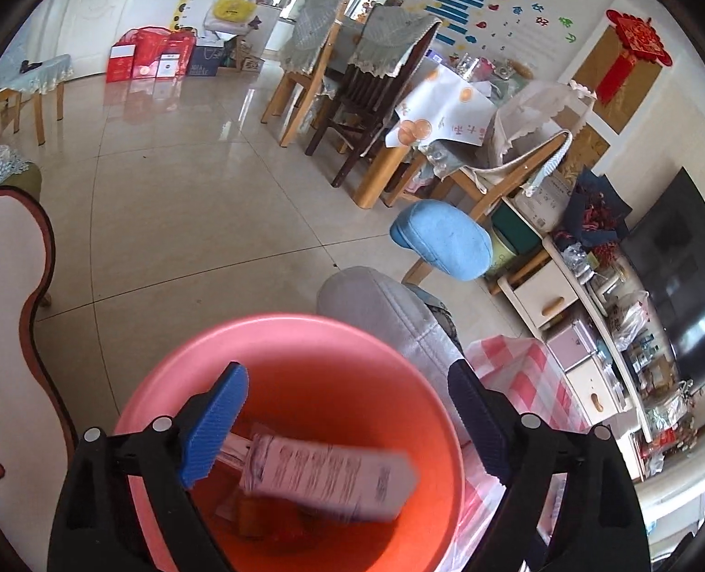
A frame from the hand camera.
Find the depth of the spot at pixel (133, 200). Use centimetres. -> 74.4 centimetres
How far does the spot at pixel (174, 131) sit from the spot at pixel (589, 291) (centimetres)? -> 229.2 centimetres
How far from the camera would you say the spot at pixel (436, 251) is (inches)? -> 22.4 inches
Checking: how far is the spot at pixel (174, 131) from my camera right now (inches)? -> 42.9 inches
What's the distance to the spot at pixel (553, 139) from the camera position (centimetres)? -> 81.8 centimetres
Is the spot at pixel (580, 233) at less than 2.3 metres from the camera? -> Yes
